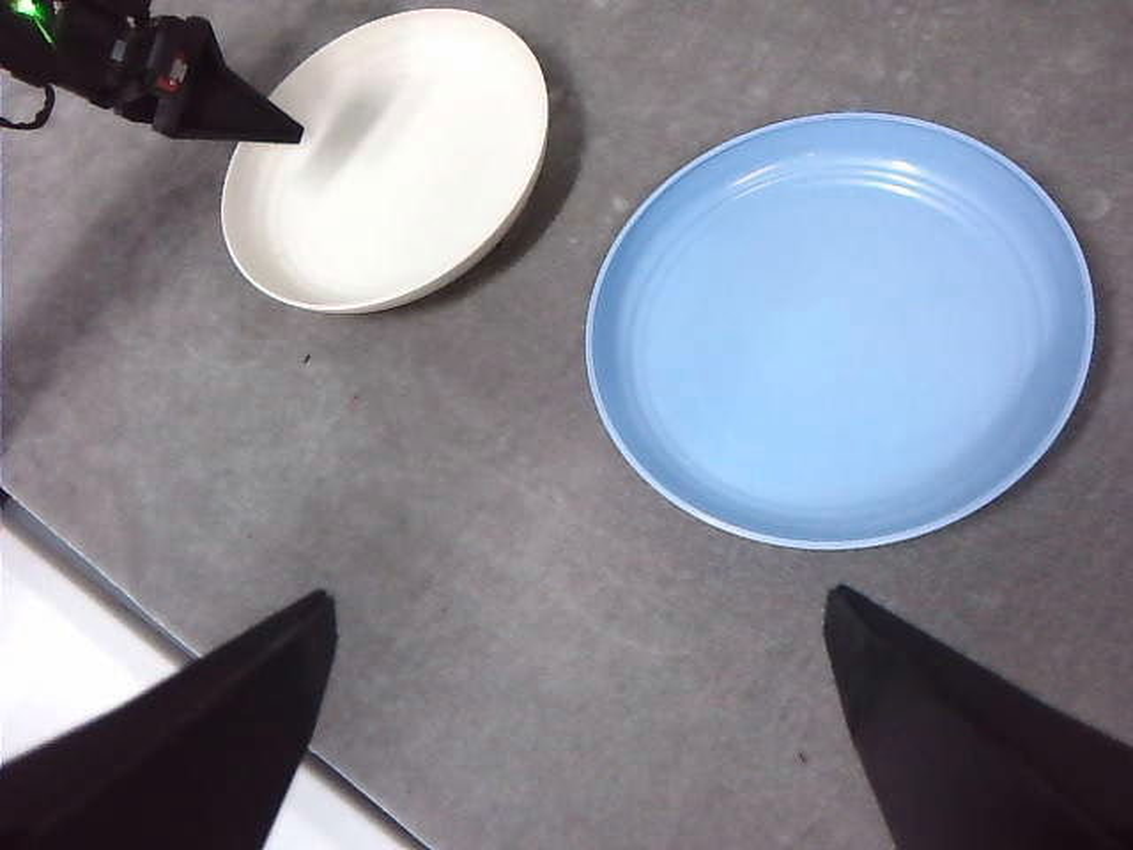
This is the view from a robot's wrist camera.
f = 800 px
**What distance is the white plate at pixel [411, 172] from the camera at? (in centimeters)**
45.8 cm

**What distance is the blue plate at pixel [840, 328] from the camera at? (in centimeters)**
34.6 cm

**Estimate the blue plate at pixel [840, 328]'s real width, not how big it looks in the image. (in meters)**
0.198 m

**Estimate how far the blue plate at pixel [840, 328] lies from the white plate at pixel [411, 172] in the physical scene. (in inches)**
10.2 in

